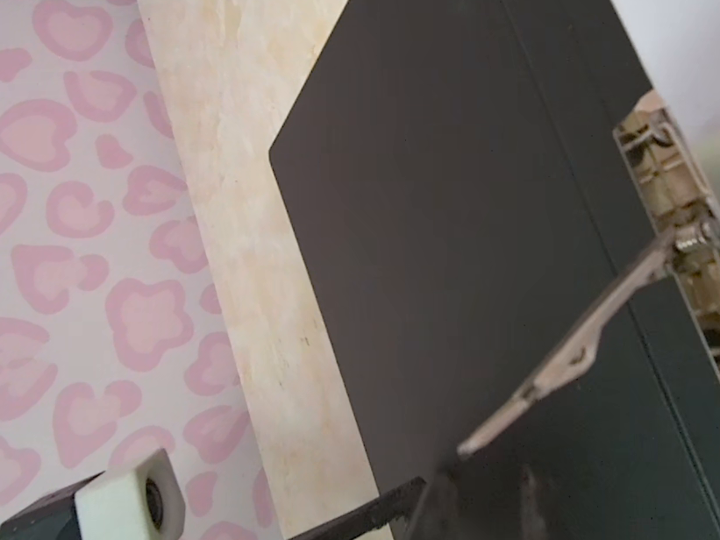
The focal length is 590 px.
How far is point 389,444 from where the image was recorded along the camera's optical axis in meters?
0.32

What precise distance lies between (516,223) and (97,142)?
61.4 cm

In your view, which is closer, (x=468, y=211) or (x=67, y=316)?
(x=468, y=211)

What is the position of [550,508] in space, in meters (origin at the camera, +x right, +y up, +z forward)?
(0.028, -0.032, 0.087)

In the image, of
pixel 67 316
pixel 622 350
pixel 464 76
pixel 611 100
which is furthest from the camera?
pixel 67 316

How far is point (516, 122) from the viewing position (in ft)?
0.56

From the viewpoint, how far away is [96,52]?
2.305ft

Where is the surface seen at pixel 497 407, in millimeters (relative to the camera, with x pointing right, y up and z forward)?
(53, -47, 221)

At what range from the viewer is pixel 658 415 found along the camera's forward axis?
0.15m

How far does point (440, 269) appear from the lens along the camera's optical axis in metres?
0.23

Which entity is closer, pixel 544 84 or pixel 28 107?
pixel 544 84

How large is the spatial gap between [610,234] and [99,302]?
619 millimetres

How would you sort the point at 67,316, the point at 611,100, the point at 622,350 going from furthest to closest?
the point at 67,316
the point at 622,350
the point at 611,100

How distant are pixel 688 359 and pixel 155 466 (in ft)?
0.63

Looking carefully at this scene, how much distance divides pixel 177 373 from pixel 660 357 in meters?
0.61

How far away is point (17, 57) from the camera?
0.68 metres

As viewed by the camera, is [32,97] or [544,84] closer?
[544,84]

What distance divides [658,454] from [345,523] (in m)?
0.17

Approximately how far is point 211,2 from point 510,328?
0.33 m

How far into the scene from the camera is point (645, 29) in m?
0.12

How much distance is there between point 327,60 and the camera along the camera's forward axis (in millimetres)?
276

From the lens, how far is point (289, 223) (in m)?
0.39

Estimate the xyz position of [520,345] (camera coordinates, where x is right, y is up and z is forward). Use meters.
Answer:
(0.056, -0.024, 0.199)
